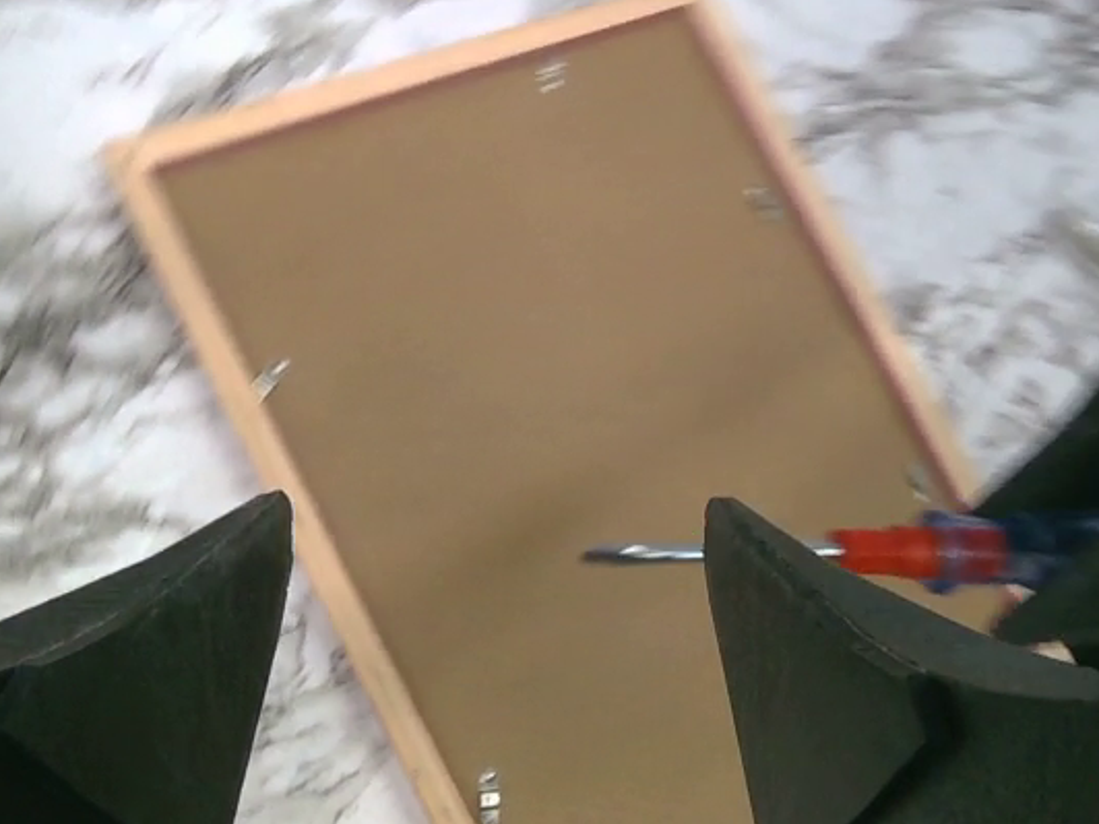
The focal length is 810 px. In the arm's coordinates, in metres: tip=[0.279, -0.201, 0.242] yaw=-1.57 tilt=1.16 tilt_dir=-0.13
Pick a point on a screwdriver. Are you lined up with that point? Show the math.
Screwdriver: pixel (947, 552)
Going straight down, the gripper lands at: (374, 585)
Error right in the image ≈ 0.111 m
Error up in the image ≈ -0.003 m
Image right, in the arm's axes = (cos(yaw), sin(yaw)) = (cos(-1.57), sin(-1.57)) = (0.001, -1.000)
Image up, in the arm's axes = (-sin(yaw), cos(yaw)) = (1.000, 0.001)
Move = error right × image right + error up × image up = 0.111 × (0.001, -1.000) + (-0.003) × (1.000, 0.001) = (-0.003, -0.111) m
Goal = tip + move = (0.279, -0.201) + (-0.003, -0.111) = (0.276, -0.312) m
Distance to move = √((-0.003)² + (-0.111)²) = 0.111 m
Lined up (within 0.02 m)? 0.111 ≥ 0.02, so no
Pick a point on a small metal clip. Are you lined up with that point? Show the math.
Small metal clip: pixel (488, 785)
Going straight down, the gripper lands at: (374, 585)
Error right in the image ≈ 0.052 m
Error up in the image ≈ -0.083 m
Image right, in the arm's axes = (cos(yaw), sin(yaw)) = (cos(-1.57), sin(-1.57)) = (0.001, -1.000)
Image up, in the arm's axes = (-sin(yaw), cos(yaw)) = (1.000, 0.001)
Move = error right × image right + error up × image up = 0.052 × (0.001, -1.000) + (-0.083) × (1.000, 0.001) = (-0.083, -0.052) m
Goal = tip + move = (0.279, -0.201) + (-0.083, -0.052) = (0.196, -0.253) m
Distance to move = √((-0.083)² + (-0.052)²) = 0.098 m
Lined up (within 0.02 m)? 0.098 ≥ 0.02, so no
